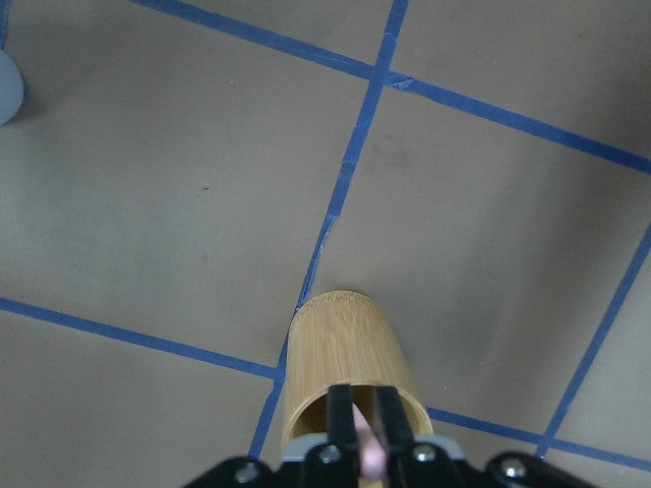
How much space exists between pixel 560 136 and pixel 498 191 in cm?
5.7

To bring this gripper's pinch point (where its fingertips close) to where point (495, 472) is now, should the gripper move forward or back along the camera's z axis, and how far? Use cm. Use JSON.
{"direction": "back", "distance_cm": 5.5}

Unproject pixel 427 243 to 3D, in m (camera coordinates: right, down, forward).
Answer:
(0.075, 0.000, 0.353)

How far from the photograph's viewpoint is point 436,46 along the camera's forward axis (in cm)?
31.6

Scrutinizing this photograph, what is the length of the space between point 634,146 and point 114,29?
36.7cm

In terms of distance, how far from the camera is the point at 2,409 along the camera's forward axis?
1.242 feet

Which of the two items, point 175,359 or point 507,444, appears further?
point 507,444

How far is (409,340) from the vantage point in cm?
37.5

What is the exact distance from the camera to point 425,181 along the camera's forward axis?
13.41 inches

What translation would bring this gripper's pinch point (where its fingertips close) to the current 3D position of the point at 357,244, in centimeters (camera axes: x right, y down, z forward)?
(1.0, -5.7, 19.2)

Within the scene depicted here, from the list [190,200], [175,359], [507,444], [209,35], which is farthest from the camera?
[507,444]

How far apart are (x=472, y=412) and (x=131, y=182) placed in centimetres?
32.4

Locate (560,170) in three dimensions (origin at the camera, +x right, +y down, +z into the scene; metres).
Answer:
(0.169, -0.053, 0.342)

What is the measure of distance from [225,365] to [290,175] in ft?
0.524

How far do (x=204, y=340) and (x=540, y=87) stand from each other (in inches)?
12.06

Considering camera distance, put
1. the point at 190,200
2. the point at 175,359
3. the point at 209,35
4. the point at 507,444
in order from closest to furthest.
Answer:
the point at 209,35
the point at 190,200
the point at 175,359
the point at 507,444

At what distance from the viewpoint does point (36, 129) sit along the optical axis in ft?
1.056

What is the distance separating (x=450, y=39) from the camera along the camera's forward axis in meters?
0.315

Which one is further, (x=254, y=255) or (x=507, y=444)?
(x=507, y=444)

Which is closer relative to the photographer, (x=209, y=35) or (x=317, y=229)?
(x=209, y=35)

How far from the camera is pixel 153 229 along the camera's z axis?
34.3 cm

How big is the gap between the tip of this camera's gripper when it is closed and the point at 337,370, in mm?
92

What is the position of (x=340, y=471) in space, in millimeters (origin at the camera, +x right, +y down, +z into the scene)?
(3, 51, 107)

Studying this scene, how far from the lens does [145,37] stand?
30.8 centimetres

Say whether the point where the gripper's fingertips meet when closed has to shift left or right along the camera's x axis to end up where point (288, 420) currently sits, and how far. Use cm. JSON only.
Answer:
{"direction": "left", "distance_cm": 3.2}

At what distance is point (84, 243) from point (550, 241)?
1.132 feet

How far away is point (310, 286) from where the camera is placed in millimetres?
360
